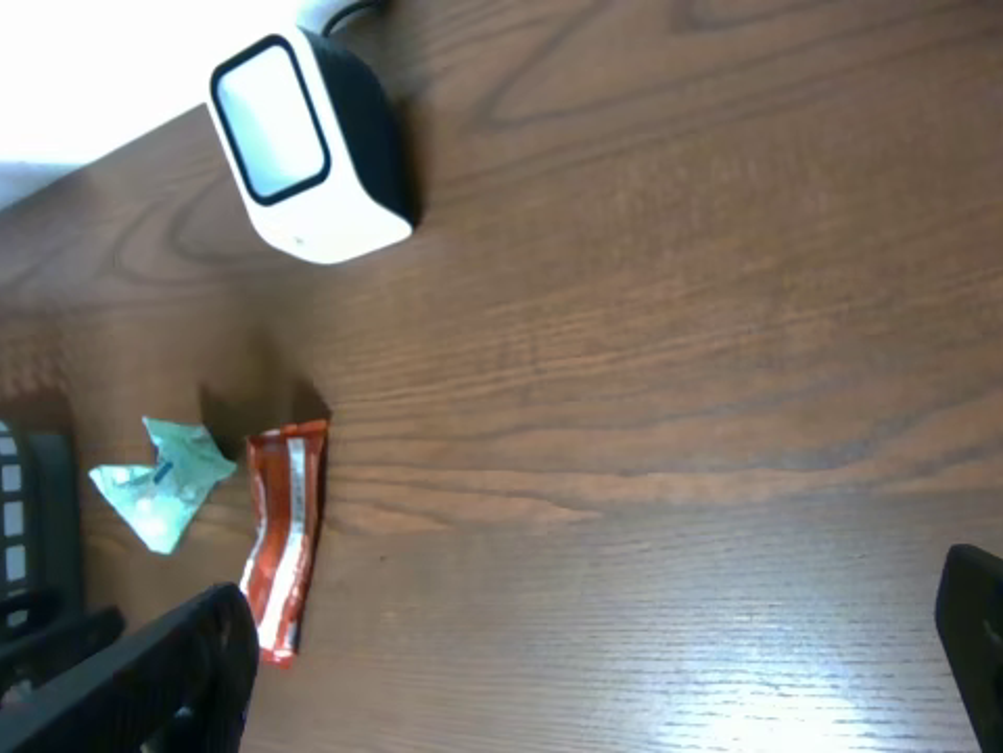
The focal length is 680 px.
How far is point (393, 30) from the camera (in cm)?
44.8
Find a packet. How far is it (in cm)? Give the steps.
Location: (285, 448)
Edges: (268, 662), (288, 425)
Size in the image = √((288 - 268)² + (662 - 425)²) = 238 px
True size ≈ 17.1 cm
Depth = focal length × true size / size in the image = 680 × 17.1 / 238 = 48.9 cm
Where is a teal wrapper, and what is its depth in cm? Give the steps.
Location: (155, 494)
Edges: (123, 519), (210, 435)
Size in the image = √((210 - 123)² + (519 - 435)²) = 121 px
True size ≈ 9.2 cm
Depth = focal length × true size / size in the image = 680 × 9.2 / 121 = 51.7 cm
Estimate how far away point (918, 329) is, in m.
0.303
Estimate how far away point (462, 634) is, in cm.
41.1
